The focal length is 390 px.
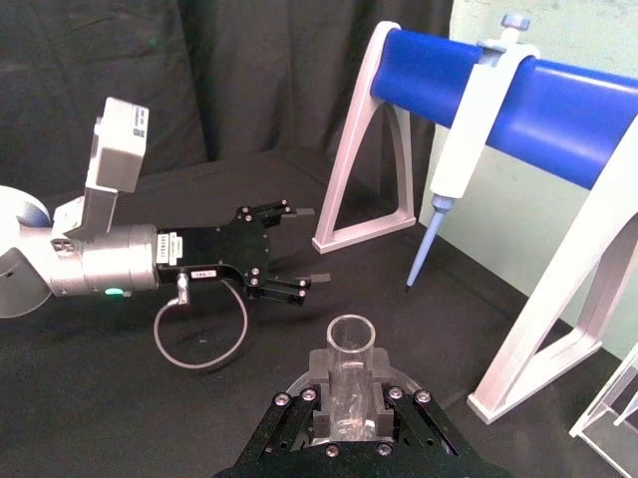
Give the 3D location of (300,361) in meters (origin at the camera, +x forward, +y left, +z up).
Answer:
(0.391, 0.017, -0.122)

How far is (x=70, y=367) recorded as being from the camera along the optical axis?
37.7cm

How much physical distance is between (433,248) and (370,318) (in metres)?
0.167

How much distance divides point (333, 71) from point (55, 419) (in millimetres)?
693

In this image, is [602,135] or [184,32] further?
[184,32]

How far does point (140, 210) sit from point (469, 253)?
2.323 ft

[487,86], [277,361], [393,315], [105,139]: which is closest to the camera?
[105,139]

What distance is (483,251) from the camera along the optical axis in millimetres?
885

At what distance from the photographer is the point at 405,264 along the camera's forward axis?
520 millimetres

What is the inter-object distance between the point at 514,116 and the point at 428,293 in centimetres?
23.9

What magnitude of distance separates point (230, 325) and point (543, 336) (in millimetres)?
297

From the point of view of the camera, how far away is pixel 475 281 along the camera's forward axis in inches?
19.36

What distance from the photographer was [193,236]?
0.349 meters

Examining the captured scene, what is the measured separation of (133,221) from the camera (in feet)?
1.961

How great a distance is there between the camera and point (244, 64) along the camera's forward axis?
0.700 metres

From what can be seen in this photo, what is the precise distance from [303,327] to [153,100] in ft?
1.550

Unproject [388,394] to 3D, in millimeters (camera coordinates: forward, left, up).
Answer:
(147, -26, -58)

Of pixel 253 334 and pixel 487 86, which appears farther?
pixel 253 334

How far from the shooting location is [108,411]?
0.342 meters

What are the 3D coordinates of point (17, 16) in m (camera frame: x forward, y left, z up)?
(0.520, 0.400, 0.298)

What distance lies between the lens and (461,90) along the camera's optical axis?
339 millimetres

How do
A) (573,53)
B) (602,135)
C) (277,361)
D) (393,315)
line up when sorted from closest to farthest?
(602,135), (277,361), (393,315), (573,53)

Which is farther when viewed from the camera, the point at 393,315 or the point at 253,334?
the point at 393,315
